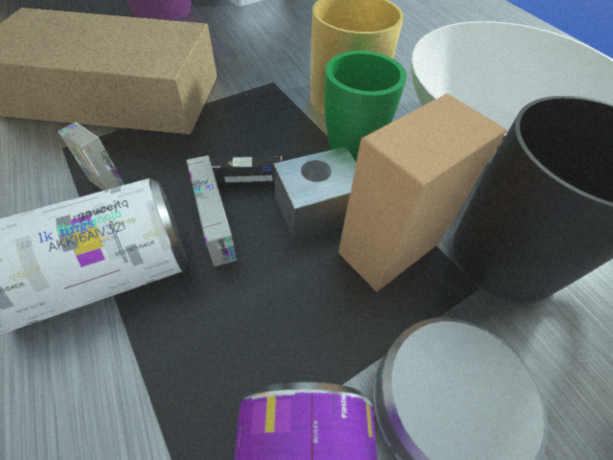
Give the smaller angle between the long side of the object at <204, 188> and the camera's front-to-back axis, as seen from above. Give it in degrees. 23 degrees
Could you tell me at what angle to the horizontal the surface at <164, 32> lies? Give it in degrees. 0 degrees
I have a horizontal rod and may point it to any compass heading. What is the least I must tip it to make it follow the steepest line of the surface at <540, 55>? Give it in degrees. 60 degrees
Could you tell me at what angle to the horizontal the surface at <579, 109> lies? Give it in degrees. 89 degrees
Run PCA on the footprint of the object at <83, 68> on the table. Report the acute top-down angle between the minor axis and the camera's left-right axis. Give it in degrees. 87 degrees
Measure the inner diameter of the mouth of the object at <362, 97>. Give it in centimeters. 5 cm
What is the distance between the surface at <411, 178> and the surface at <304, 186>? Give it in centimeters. 10 cm
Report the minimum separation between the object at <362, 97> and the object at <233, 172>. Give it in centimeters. 5 cm
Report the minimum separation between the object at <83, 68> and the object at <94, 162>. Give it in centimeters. 6 cm
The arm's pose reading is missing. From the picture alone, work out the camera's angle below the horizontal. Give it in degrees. 54 degrees
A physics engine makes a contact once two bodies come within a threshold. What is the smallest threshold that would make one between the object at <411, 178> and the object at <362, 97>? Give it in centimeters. 5 cm
